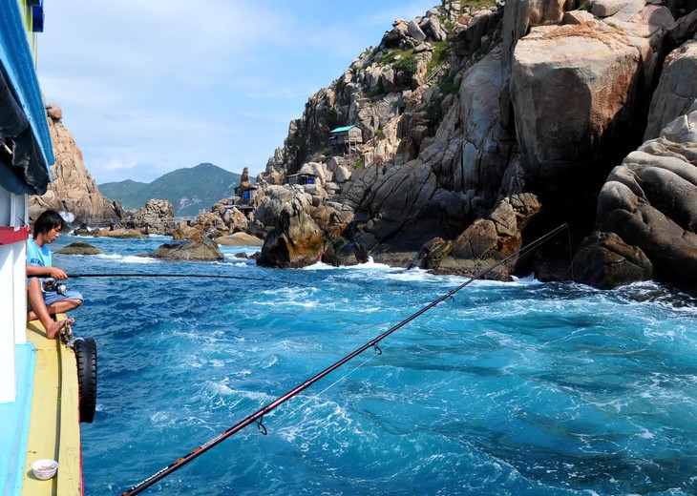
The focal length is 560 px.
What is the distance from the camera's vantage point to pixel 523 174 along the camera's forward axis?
2553 centimetres

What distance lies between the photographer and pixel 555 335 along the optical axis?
42.6 feet

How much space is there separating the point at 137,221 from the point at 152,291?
58.5m

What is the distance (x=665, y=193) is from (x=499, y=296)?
5.83 metres

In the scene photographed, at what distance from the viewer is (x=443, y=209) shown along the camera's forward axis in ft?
98.1

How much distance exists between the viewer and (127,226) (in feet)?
250

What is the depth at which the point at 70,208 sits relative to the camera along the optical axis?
74.7m

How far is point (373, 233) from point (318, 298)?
1285cm

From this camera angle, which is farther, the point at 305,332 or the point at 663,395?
the point at 305,332

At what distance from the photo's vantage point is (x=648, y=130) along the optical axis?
20.9 m

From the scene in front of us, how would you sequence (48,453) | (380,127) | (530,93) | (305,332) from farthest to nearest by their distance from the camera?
(380,127)
(530,93)
(305,332)
(48,453)

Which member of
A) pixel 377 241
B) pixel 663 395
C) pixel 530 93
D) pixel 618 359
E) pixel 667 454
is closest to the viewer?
pixel 667 454

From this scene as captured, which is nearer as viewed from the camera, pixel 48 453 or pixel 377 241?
pixel 48 453

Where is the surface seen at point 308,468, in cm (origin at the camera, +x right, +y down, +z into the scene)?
(-48, 269, 680)

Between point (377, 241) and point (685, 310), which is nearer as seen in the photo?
point (685, 310)

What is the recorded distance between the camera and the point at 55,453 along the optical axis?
364 centimetres

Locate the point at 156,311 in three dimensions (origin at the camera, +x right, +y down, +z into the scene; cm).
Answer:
(-581, 192, 1691)

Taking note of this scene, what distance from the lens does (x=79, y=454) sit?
144 inches

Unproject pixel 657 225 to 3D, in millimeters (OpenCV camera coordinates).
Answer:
(9009, -654, 16328)

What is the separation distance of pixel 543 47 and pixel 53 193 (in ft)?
226

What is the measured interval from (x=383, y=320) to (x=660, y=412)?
26.5 feet

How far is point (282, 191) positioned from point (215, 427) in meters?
49.4

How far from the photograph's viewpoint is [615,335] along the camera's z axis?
493 inches
